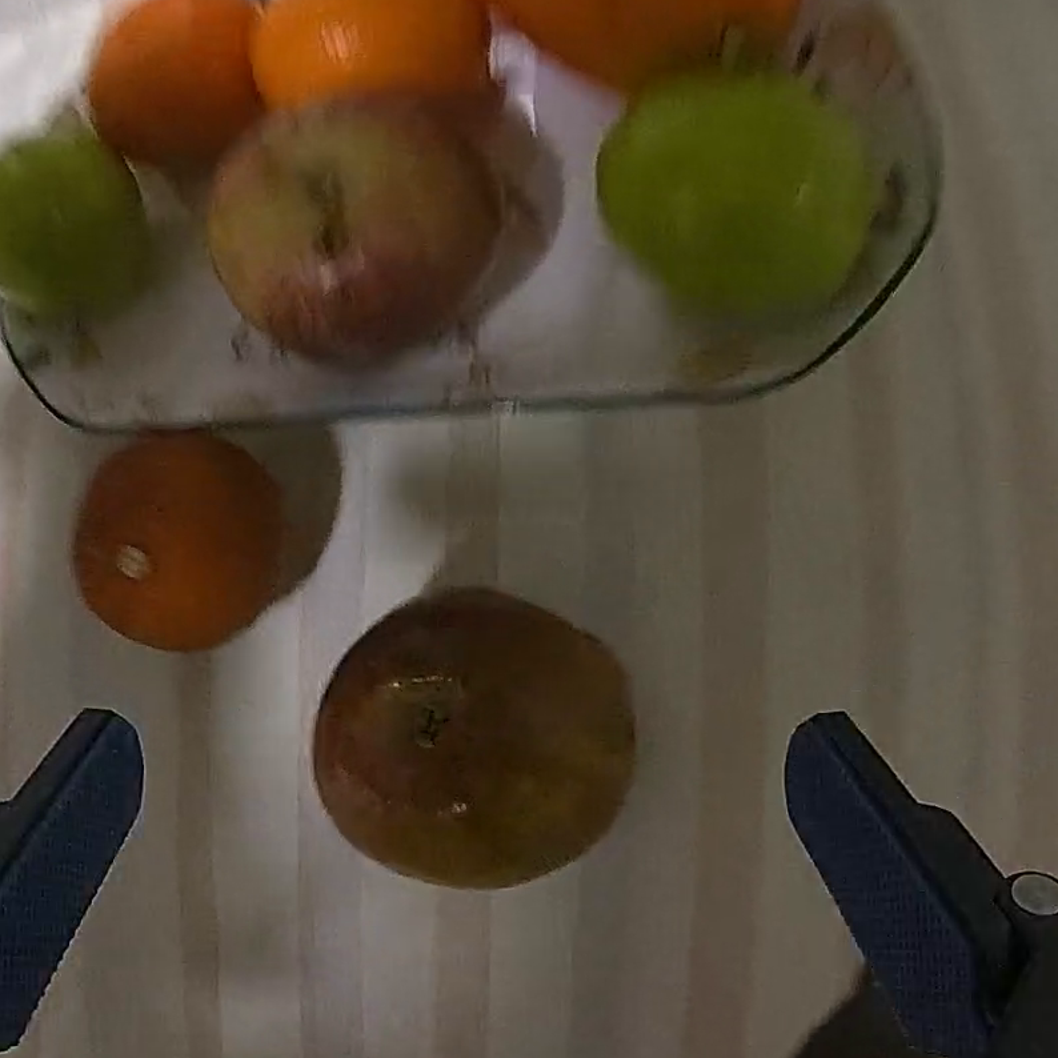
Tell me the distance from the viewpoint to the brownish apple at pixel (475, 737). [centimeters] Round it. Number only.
14
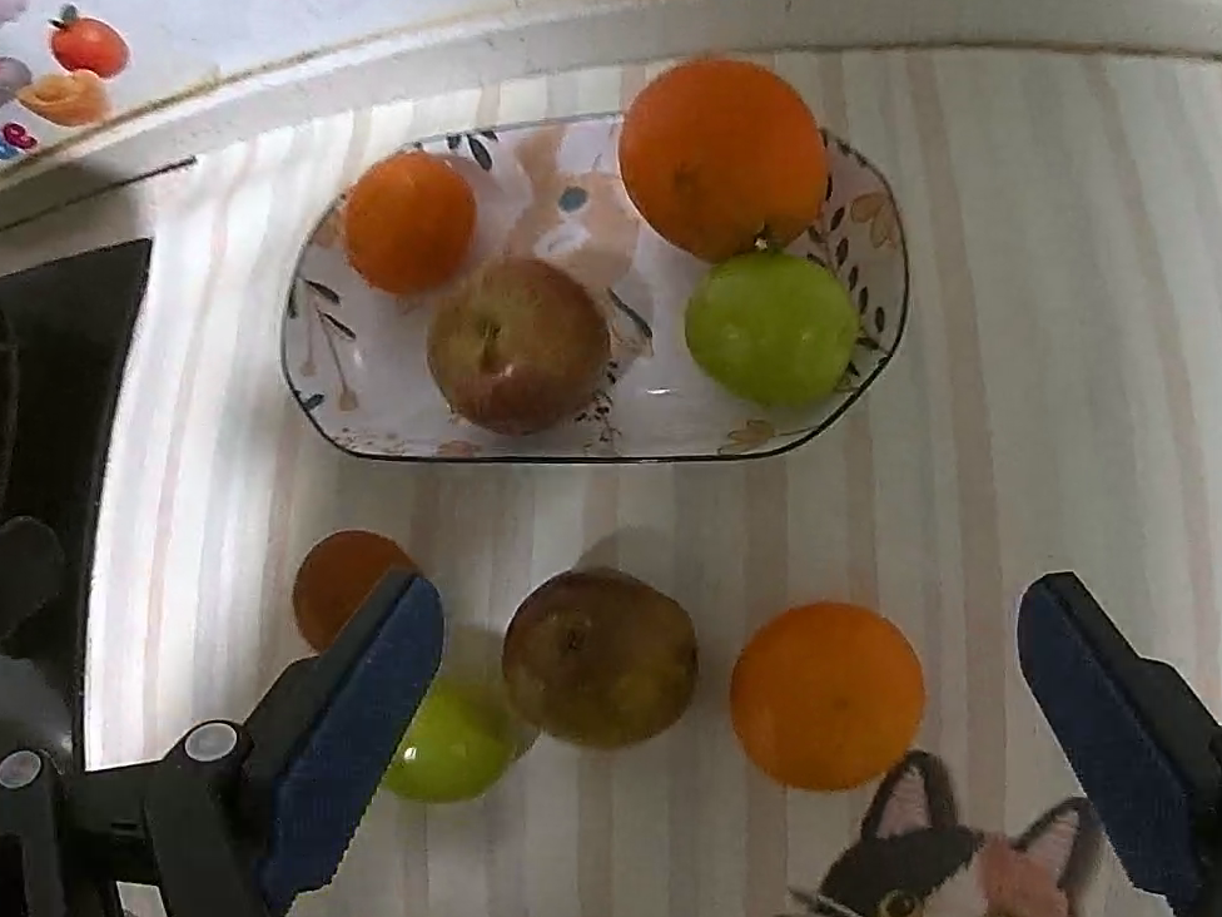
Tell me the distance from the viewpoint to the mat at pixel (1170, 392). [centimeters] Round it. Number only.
29
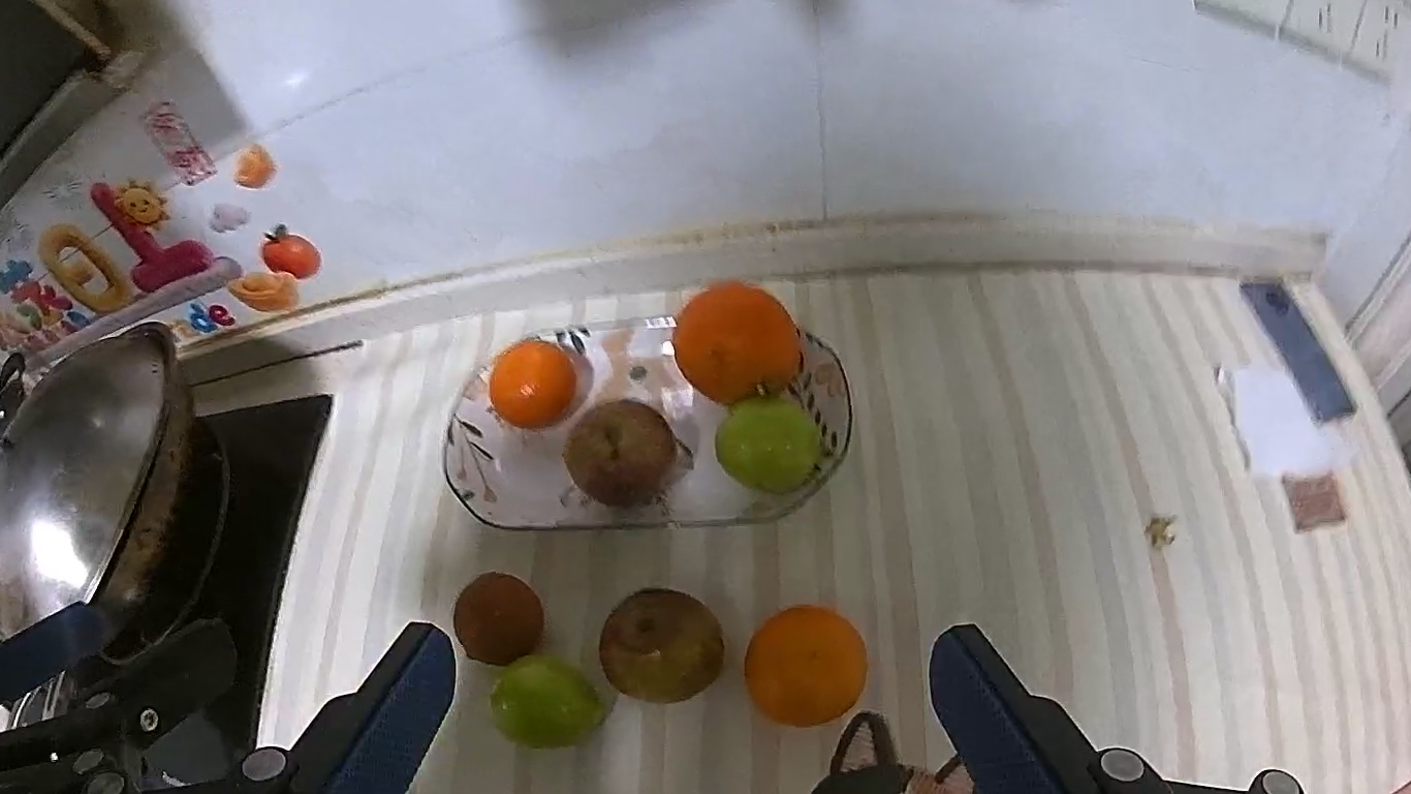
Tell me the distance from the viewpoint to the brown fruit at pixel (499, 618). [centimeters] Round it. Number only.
35
